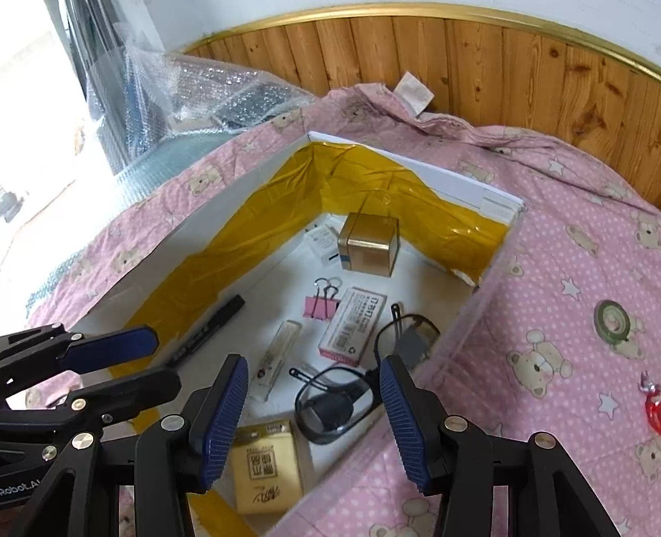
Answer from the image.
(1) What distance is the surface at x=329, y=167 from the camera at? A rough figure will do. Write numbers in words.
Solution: thirty-three centimetres
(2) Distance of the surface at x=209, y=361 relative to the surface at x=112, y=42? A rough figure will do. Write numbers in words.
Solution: one hundred five centimetres
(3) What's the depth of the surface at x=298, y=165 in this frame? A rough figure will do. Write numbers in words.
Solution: thirty-two centimetres
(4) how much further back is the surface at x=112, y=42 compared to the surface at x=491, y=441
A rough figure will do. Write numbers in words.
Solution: fifty-six centimetres
